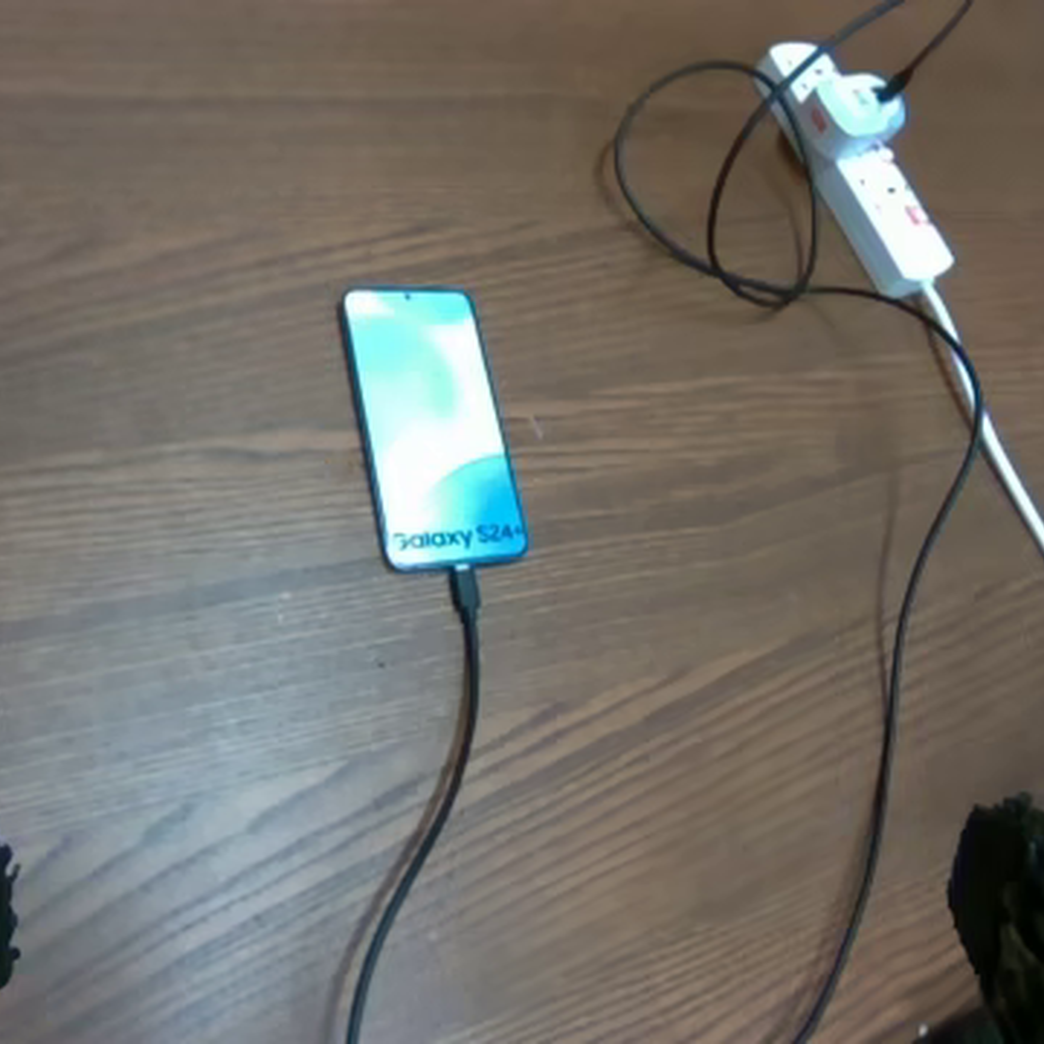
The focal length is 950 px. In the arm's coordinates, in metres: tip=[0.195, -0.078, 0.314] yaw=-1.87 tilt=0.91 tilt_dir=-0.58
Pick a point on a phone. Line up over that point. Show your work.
Phone: at (448, 506)
Spot straight below the gripper: (182, 907)
Error right in the image ≈ 0.106 m
Error up in the image ≈ 0.190 m
Image right, in the arm's axes = (cos(yaw), sin(yaw)) = (cos(-1.87), sin(-1.87)) = (-0.295, -0.956)
Image up, in the arm's axes = (-sin(yaw), cos(yaw)) = (0.956, -0.295)
Move = error right × image right + error up × image up = 0.106 × (-0.295, -0.956) + 0.190 × (0.956, -0.295) = (0.150, -0.157) m
New position = tip + move = (0.195, -0.078) + (0.150, -0.157) = (0.345, -0.235) m
Distance to move = √(0.150² + (-0.157)²) = 0.217 m
Lined up before moving (within 0.02 m)? 0.217 ≥ 0.02, so no
